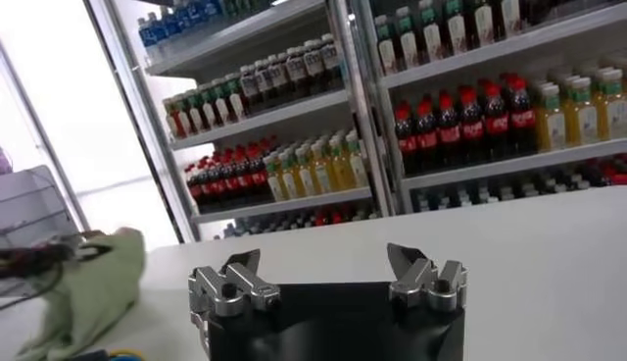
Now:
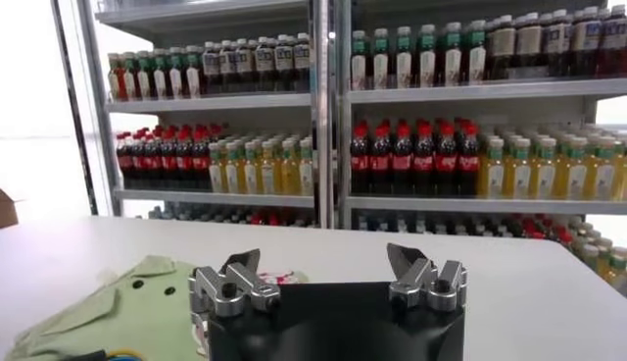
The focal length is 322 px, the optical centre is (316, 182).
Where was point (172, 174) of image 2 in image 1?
[237, 192]
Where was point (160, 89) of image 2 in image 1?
[210, 120]
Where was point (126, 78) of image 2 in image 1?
[181, 118]
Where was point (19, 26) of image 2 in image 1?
[90, 95]
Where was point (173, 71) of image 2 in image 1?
[218, 100]
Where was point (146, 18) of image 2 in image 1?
[185, 60]
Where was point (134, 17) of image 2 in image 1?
[176, 62]
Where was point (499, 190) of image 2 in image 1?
[563, 139]
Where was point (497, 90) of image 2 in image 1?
[541, 35]
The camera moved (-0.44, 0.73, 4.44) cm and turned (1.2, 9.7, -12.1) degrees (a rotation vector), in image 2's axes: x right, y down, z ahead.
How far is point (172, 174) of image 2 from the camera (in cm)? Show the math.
In image 1: (237, 192)
Lens distortion: small
With the camera's turn undone = (237, 192) rotated by (-1.2, -9.7, 12.1) degrees = (175, 176)
Disparity in x = 175 - 172 = 3 px, too small to triangulate
Estimated depth: about 123.8 cm
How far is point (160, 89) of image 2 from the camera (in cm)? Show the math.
In image 1: (210, 120)
Lens distortion: small
With the camera's turn undone = (210, 120) rotated by (-1.2, -9.7, 12.1) degrees = (163, 95)
Disparity in y = 95 - 89 = 6 px, too small to triangulate
Estimated depth: about 114.8 cm
